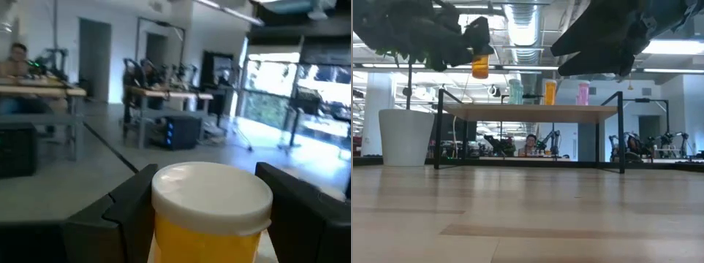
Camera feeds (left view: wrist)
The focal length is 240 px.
camera proximity the white cap at column 213, row 191 vs the spot at column 334, row 124:
white cap at column 213, row 191
camera range to the spot at column 233, row 75 (feet):
14.0
estimated depth of the spot at column 110, row 179 (feet):
7.9
distance from camera to the spot at column 64, row 71 (feet):
9.8
range to the spot at column 349, row 55 (feet):
12.7
